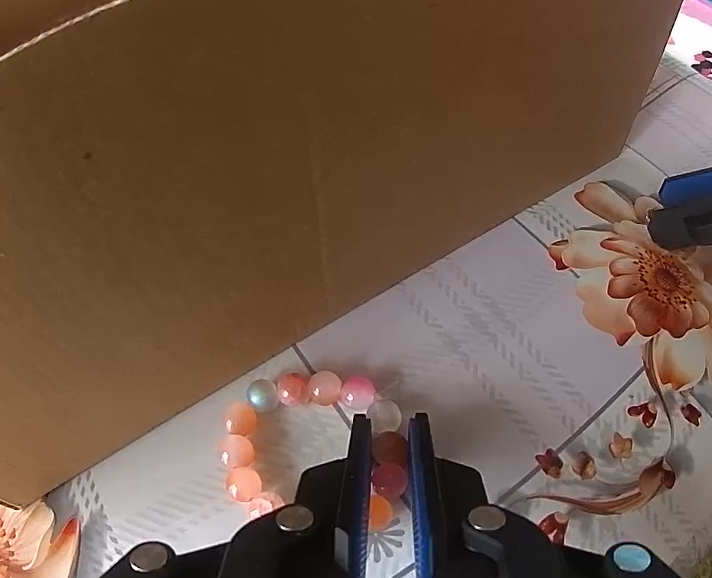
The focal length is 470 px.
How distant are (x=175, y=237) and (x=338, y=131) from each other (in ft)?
0.128

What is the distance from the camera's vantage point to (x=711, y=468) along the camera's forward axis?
0.113 m

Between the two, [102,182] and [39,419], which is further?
[39,419]

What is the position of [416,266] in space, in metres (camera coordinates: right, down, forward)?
(0.021, -0.008, 0.160)

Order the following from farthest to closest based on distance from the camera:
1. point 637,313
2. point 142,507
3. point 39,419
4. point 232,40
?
point 637,313
point 142,507
point 39,419
point 232,40

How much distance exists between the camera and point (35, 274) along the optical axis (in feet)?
0.230

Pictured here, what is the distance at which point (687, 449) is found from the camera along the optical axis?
11.9cm

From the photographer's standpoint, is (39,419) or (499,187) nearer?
(39,419)

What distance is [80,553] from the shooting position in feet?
0.347

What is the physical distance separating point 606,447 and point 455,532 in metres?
0.078

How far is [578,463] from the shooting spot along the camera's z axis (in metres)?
0.121

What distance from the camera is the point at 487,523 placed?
7.0cm

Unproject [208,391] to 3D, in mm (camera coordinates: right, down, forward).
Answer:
(-45, 30, 135)

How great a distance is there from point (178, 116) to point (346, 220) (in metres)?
0.056

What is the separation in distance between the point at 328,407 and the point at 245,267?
52mm

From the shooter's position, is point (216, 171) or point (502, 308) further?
point (502, 308)

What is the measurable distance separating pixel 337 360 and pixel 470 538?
0.267ft

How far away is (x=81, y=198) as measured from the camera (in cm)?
6.7

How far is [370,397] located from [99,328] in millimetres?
76

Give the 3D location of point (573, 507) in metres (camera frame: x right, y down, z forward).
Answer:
(0.061, 0.062, 0.113)

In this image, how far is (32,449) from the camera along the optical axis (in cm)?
9.9

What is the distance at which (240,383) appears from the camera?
5.51 inches

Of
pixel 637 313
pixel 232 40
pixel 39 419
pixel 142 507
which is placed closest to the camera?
pixel 232 40
